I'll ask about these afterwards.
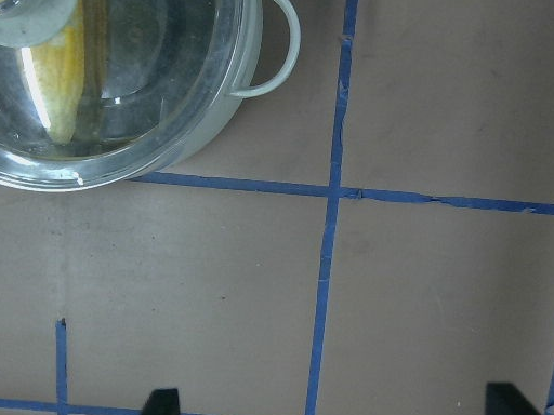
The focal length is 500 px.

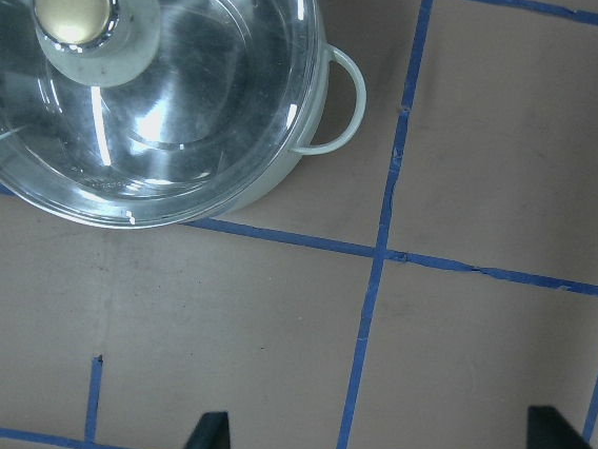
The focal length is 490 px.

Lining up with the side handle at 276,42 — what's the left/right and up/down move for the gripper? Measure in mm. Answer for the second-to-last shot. To center the side handle at 276,42 on the tool axis, the gripper moves 26 millimetres left and 173 millimetres up.
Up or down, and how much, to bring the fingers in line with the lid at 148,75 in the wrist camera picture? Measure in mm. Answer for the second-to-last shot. Seen from the wrist camera, the lid at 148,75 sits off the gripper axis vertically, at 138 millimetres up.
